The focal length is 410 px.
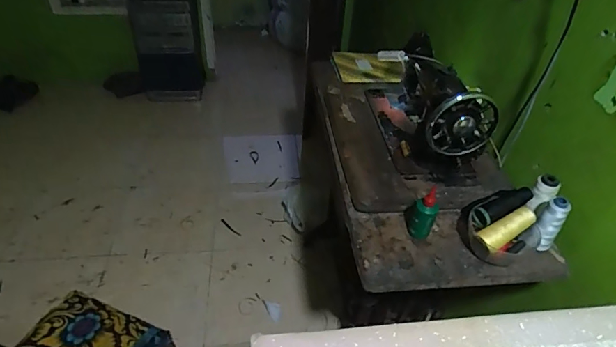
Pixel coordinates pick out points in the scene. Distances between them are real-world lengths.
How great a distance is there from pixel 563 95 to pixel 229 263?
124.8 centimetres

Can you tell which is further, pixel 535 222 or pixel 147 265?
pixel 147 265

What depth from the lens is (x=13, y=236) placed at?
5.265ft

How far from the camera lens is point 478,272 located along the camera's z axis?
0.73 meters

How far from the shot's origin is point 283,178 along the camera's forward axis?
2.02 m

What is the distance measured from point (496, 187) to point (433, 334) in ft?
1.33

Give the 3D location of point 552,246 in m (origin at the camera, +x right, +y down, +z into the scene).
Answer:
(0.457, 0.136, 0.766)

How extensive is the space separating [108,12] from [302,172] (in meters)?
1.25

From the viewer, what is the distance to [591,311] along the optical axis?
0.66m

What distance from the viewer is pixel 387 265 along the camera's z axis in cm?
73.1

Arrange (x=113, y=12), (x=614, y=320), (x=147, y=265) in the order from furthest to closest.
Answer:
(x=113, y=12) > (x=147, y=265) > (x=614, y=320)

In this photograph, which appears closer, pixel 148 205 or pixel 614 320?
pixel 614 320

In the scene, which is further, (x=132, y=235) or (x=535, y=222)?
(x=132, y=235)

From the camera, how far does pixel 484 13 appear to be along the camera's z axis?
1171 mm

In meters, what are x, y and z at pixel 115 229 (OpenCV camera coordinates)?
(-0.771, 0.225, 1.638)

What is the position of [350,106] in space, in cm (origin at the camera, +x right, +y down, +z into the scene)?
(11.2, -17.6, 108.5)

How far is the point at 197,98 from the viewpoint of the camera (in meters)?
2.45

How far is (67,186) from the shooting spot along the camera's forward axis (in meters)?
1.83

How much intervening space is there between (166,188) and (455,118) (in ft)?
4.91

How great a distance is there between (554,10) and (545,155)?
0.29 meters

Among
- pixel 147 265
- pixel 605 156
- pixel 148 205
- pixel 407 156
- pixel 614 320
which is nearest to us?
pixel 614 320

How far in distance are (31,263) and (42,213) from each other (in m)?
0.26

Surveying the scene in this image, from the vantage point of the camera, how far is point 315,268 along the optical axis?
5.110 feet
